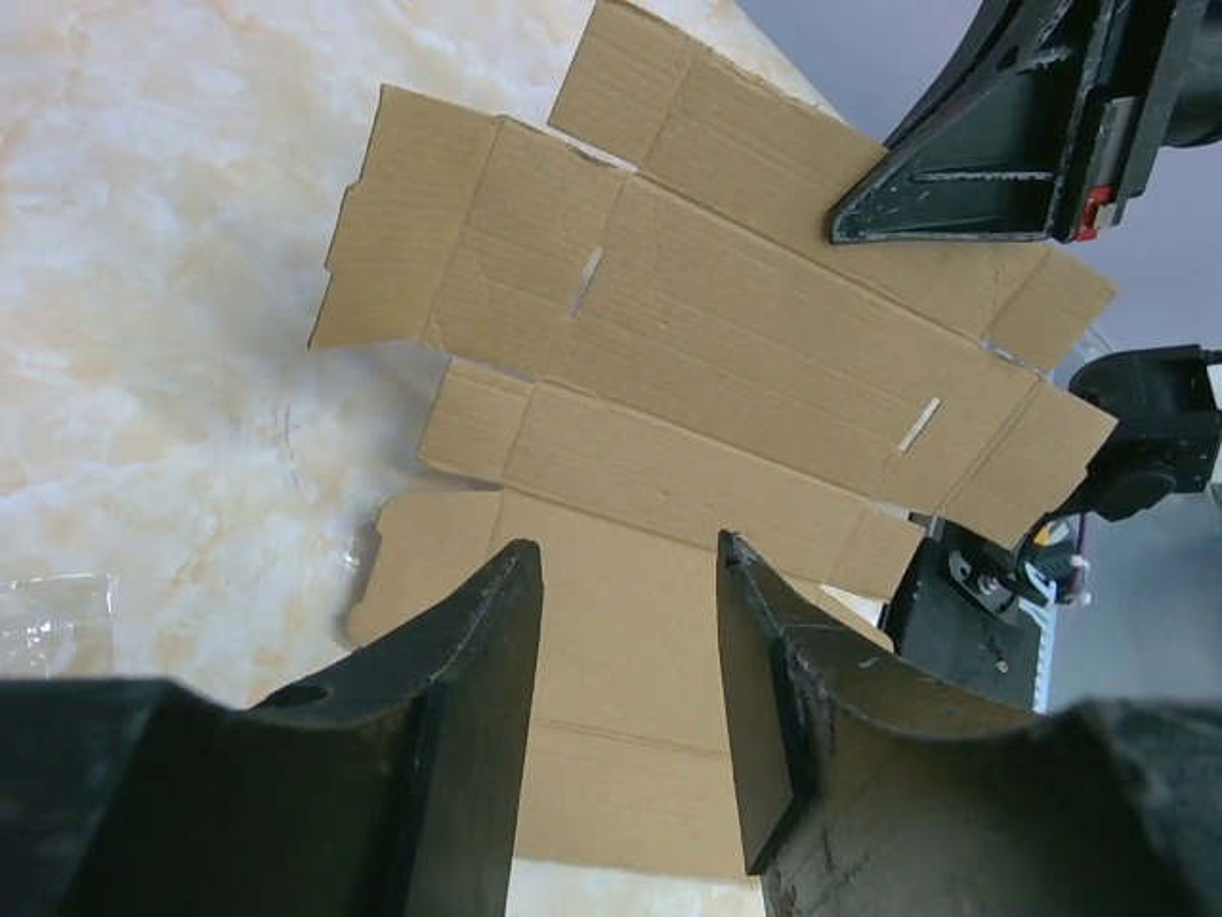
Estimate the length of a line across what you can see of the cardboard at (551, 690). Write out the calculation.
Real size ~ 14.2 cm
Opposite edges: (532, 857), (573, 510)
Apparent size = sqrt((573 - 532)**2 + (857 - 510)**2) = 349 px
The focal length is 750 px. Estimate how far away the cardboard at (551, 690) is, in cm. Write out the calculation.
Depth = focal length * real size / apparent size = 750 * 14.2 / 349 = 30.5 cm
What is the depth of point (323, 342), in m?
0.250
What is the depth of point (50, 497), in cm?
25.2
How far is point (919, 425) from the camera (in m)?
0.342
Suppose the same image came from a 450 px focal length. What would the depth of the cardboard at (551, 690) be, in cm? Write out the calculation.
Depth = focal length * real size / apparent size = 450 * 14.2 / 349 = 18.3 cm
